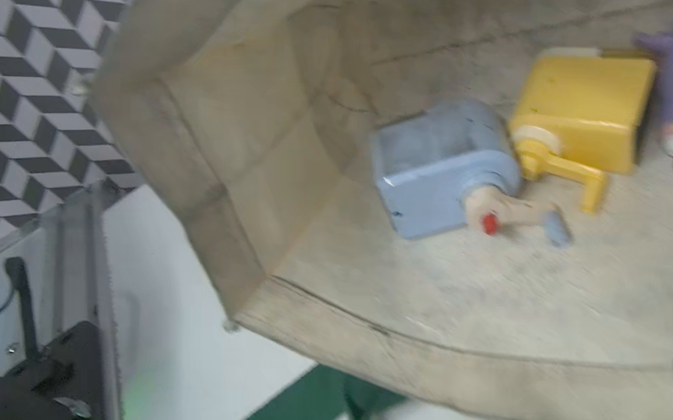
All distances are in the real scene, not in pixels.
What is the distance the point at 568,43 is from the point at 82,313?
42.6 cm

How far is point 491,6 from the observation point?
29.8 cm

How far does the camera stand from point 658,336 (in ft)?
0.616

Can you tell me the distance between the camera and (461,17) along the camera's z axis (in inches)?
12.24

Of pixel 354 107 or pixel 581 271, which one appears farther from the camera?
pixel 354 107

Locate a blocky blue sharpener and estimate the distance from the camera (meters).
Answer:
(443, 164), 0.239 meters

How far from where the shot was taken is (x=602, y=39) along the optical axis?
270 millimetres

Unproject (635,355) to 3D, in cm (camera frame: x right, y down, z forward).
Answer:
(14.1, 6.4, 18.9)

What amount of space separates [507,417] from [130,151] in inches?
8.12

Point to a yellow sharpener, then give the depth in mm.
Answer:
(585, 111), 223 mm

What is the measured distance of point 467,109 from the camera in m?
0.261

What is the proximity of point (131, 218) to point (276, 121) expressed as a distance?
254 millimetres

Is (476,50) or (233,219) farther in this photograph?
(476,50)

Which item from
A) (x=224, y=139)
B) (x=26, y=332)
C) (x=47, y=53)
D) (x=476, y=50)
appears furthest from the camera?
(x=47, y=53)

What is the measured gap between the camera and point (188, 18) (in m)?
0.179

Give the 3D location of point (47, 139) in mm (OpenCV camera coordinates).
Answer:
(-300, -71, 514)

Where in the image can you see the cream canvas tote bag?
[443,321]

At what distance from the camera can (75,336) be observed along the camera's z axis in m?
0.376

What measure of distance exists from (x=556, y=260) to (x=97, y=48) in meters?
0.481

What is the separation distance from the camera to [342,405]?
0.239m
